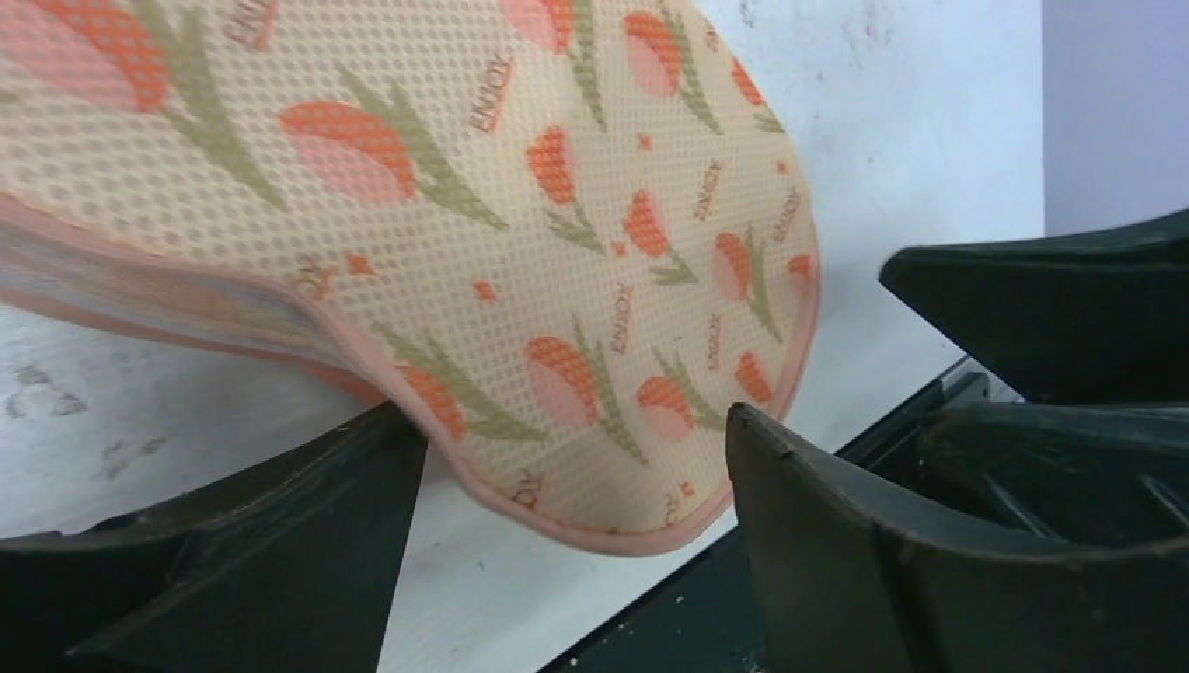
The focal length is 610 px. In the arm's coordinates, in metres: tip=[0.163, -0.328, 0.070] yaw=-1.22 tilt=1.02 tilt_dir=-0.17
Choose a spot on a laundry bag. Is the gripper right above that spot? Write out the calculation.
Laundry bag: pixel (447, 199)
Going straight down, the gripper lands at: (539, 406)
Offset right in the image ~ -0.023 m
Offset up in the image ~ 0.052 m
Image right, in the arm's axes = (cos(yaw), sin(yaw)) = (cos(-1.22), sin(-1.22)) = (0.344, -0.939)
Image up, in the arm's axes = (-sin(yaw), cos(yaw)) = (0.939, 0.344)
Move = offset right * image right + offset up * image up = -0.023 * (0.344, -0.939) + 0.052 * (0.939, 0.344) = (0.041, 0.039) m
New position = tip + move = (0.163, -0.328) + (0.041, 0.039) = (0.204, -0.289) m
Length of the move = sqrt(0.041**2 + 0.039**2) = 0.057 m
Lined up (within 0.02 m)? 0.057 >= 0.02, so no
